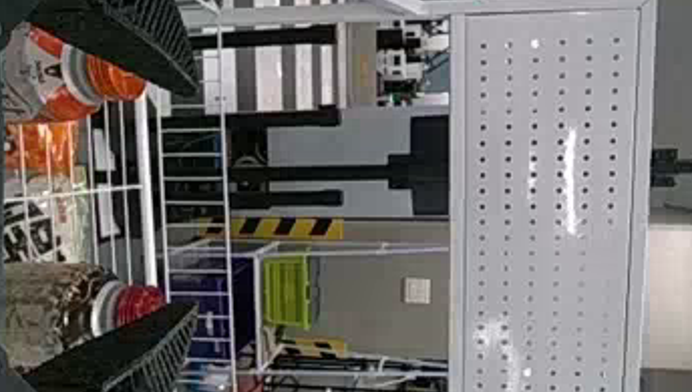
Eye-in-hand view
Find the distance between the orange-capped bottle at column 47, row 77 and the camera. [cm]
25.6
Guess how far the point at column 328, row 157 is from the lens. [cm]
221.3
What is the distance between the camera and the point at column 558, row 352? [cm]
43.7
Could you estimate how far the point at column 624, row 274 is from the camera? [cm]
41.7
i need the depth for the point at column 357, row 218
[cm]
220.0
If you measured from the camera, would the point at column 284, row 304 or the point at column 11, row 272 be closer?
point at column 11, row 272
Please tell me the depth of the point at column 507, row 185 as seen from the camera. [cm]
42.9
